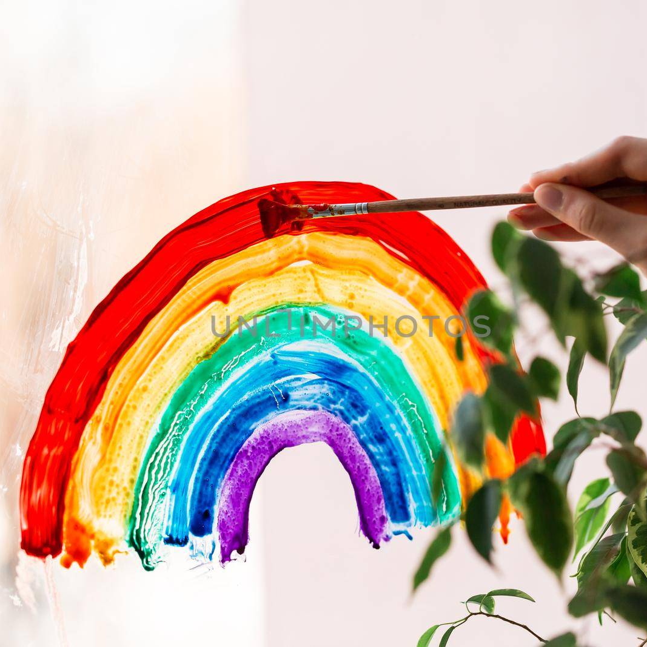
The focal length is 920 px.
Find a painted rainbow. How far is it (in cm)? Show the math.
Pixel: (261, 380)
Edge pixels: (23, 473), (482, 287)
Size in the image = √((482 - 23)² + (473 - 287)²) = 495 px
Real size ≈ 23.7 cm
Depth = focal length · real size / size in the image = 920 · 23.7 / 495 = 44.0 cm
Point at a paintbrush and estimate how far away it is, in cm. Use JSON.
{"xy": [412, 205], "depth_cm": 39.8}
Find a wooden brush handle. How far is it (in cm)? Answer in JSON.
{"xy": [489, 200], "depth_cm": 39.6}
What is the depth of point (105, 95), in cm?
42.8
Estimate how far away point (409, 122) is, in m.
0.458
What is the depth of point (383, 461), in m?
0.450
